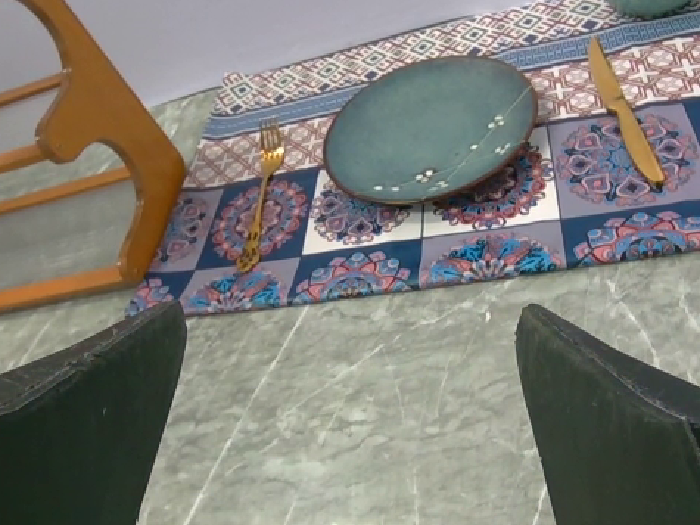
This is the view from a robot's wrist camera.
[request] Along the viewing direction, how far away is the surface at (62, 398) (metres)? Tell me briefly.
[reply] 0.094 metres.
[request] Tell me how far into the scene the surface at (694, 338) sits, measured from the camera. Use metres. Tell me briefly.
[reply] Depth: 0.372 metres.
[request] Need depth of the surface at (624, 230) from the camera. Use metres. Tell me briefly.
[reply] Roughly 0.432 metres.
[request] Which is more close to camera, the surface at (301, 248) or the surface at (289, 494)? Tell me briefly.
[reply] Looks like the surface at (289, 494).
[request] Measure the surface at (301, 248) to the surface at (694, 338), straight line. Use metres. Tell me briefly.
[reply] Roughly 0.331 metres.
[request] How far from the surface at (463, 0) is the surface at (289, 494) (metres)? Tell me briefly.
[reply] Estimated: 0.598 metres.
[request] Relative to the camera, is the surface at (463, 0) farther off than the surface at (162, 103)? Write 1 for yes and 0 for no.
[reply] 0
